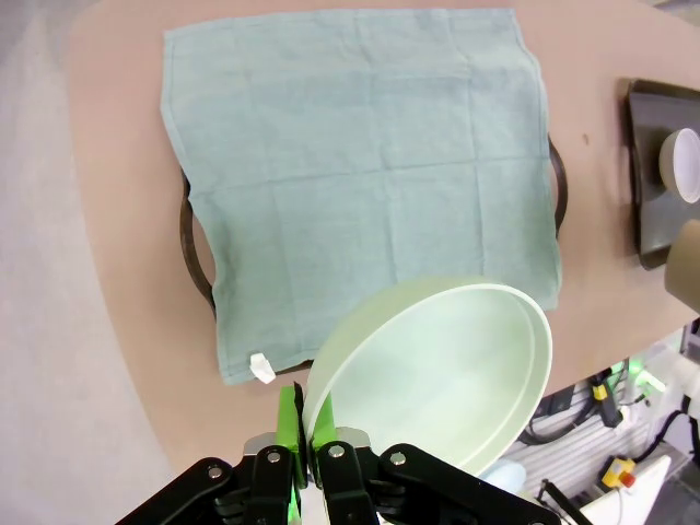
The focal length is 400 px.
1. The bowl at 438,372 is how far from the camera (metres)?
Roughly 0.18 metres
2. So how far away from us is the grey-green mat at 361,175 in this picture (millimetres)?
Roughly 393 millimetres
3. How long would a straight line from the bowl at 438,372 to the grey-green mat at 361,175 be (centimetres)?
Roughly 26 centimetres
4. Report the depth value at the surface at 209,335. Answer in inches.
Roughly 16 inches
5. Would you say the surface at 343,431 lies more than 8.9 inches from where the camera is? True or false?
False
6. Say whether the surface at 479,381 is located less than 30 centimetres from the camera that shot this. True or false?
True
